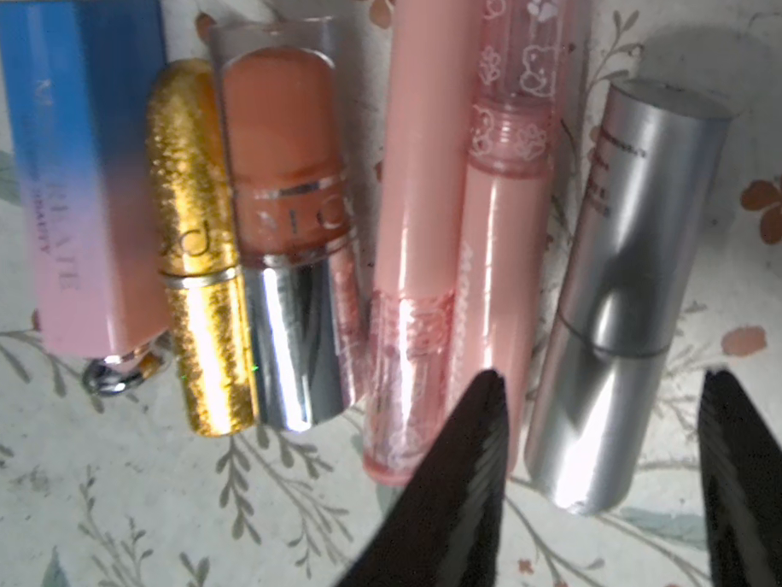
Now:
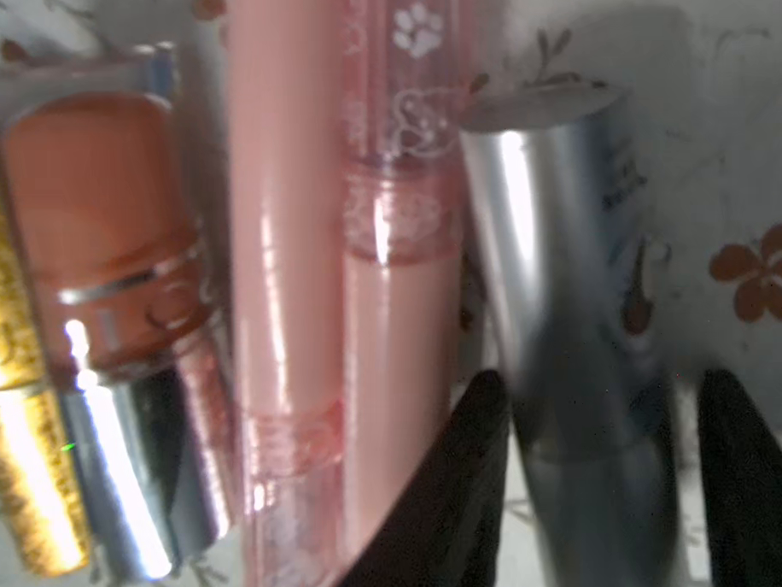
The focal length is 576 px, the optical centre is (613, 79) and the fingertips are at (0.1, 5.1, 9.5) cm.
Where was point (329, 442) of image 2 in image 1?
[443, 325]
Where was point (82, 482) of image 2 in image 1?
[247, 354]
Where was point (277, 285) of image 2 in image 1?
[415, 195]
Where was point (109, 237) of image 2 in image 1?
[294, 153]
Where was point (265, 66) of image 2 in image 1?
[423, 26]
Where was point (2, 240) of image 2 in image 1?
[210, 157]
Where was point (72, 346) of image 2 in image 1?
[260, 235]
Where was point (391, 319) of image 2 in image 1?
[502, 221]
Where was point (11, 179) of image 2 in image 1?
[227, 104]
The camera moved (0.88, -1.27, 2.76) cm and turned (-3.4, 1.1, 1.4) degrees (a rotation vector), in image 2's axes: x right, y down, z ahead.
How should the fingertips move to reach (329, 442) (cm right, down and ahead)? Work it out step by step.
Match in image 1: (443, 325)
Lens distortion: small
Corrected for the turn = (443, 325) rotated by (3.4, -1.1, -1.4) degrees = (441, 291)
Disparity in y = 291 - 442 = -151 px
Pixels from centre = 291 - 79 = 212 px
Depth = (focal length * move down - pixels from centre * move ahead) / disparity = (576 * (-1.27) - 212 * 2.76) / (-151) = (-731.52 - 585.12) / (-151) = -1316.64 / (-151) = 8.7 cm
Right of the camera: about -4.3 cm
Down from the camera: about 5.1 cm
Offset = (right, down, depth) - fingertips = (-4.3, 5.1, 8.7) - (0.1, 5.1, 9.5) = (-4.4, 0.0, -0.8) cm
Is that point where the fingertips would close? maybe
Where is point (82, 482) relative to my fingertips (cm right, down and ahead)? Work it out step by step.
Match in image 1: (247, 354)
Lens distortion: small
Corrected for the turn = (247, 354) rotated by (3.4, -1.1, -1.4) degrees = (248, 325)
Disparity in x = 248 - 82 = 166 px
Pixels from centre = 248 - 613 = -365 px
Depth = (focal length * move right - pixels from centre * move ahead) / disparity = (576 * 0.88 - (-365) * 2.76) / 166 = (506.88 - (-1007.4)) / 166 = 1514.28 / 166 = 9.1 cm
Right of the camera: about -8.4 cm
Down from the camera: about 6.0 cm
Offset = (right, down, depth) - fingertips = (-8.4, 6.0, 9.1) - (0.1, 5.1, 9.5) = (-8.5, 0.9, -0.4) cm
Is that point where the fingertips would close? no
